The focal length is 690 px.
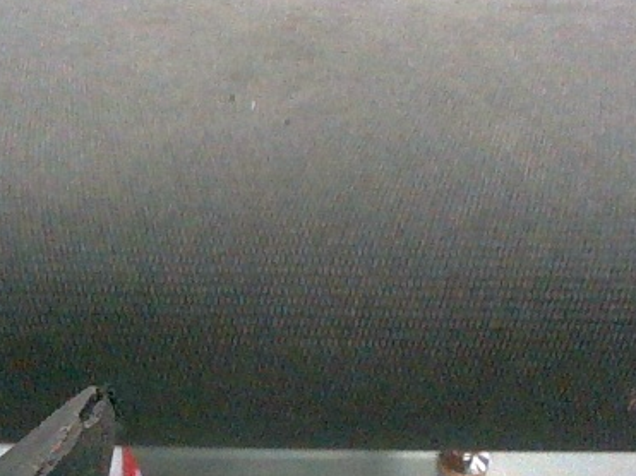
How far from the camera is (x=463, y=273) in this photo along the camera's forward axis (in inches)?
6.48

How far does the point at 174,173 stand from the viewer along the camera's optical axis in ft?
0.597

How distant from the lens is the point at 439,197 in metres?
0.177

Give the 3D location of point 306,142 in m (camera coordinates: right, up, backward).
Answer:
(-0.003, 0.027, -0.197)

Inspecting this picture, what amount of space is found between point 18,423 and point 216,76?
0.438ft

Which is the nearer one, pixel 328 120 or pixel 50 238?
pixel 50 238

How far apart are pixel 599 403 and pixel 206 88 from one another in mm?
156

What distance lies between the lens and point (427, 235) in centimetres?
17.0

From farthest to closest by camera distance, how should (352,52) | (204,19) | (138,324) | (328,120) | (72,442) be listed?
1. (204,19)
2. (352,52)
3. (328,120)
4. (138,324)
5. (72,442)

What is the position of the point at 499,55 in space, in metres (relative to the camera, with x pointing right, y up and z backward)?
(0.071, 0.072, -0.271)

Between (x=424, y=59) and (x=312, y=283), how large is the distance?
0.444 ft

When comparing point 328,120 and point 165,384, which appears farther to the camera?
point 328,120

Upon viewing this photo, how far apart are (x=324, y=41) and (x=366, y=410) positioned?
0.556 feet

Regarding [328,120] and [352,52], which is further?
[352,52]

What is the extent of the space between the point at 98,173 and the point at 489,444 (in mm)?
125

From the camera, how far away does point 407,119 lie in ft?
0.696

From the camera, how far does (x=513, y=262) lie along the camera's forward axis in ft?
0.545

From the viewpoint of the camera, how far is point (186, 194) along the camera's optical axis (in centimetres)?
17.6

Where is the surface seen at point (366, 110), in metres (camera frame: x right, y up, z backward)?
(0.015, 0.040, -0.219)

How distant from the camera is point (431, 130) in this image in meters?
0.204

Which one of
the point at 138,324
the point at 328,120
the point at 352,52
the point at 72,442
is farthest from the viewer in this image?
the point at 352,52

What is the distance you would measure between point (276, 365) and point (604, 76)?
16.9cm

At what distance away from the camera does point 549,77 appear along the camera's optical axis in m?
0.248
